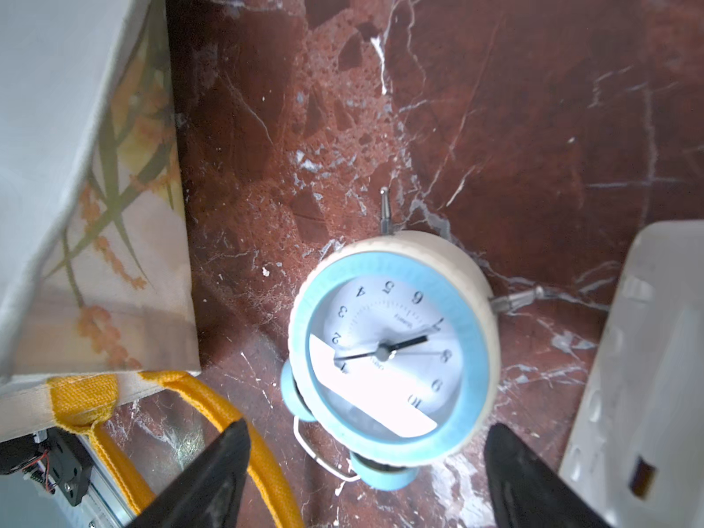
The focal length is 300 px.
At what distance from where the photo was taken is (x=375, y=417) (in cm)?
11.2

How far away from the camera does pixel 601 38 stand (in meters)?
0.11

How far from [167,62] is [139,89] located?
4.1cm

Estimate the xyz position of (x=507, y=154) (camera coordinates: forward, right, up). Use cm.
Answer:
(12.9, 7.0, 4.6)

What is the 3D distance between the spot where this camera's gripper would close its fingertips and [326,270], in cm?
5.3

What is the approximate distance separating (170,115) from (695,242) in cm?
24.9

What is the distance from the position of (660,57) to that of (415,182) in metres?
0.10

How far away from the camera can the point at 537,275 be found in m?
0.13

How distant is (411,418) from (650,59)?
152mm

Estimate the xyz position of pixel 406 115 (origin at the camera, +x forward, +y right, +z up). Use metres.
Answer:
(0.147, 0.028, 0.069)

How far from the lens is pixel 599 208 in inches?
4.59

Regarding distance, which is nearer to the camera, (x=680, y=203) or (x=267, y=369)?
(x=680, y=203)

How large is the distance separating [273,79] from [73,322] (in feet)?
0.50

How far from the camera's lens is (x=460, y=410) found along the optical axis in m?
0.10

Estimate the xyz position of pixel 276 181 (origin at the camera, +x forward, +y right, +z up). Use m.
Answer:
(0.188, -0.047, 0.048)

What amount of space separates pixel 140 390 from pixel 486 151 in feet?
0.96

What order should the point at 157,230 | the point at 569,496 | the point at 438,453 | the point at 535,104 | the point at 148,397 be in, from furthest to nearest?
1. the point at 148,397
2. the point at 157,230
3. the point at 535,104
4. the point at 438,453
5. the point at 569,496

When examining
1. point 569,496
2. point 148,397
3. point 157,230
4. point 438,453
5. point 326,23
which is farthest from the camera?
point 148,397

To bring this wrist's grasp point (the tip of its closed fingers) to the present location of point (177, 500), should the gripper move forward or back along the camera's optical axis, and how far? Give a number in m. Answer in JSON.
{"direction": "back", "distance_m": 0.030}

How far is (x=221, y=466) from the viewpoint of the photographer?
0.256ft

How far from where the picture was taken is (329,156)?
0.17 metres

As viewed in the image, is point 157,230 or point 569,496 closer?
point 569,496

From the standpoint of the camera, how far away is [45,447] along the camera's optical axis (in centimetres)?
35.7

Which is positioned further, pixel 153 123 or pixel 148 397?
pixel 148 397

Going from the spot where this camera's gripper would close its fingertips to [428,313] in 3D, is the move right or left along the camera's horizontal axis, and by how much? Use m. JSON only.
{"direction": "right", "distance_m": 0.021}

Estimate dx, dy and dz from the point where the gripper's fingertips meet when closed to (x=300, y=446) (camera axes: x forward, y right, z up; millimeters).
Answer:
(108, -40, -65)

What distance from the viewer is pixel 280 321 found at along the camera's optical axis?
19.8cm
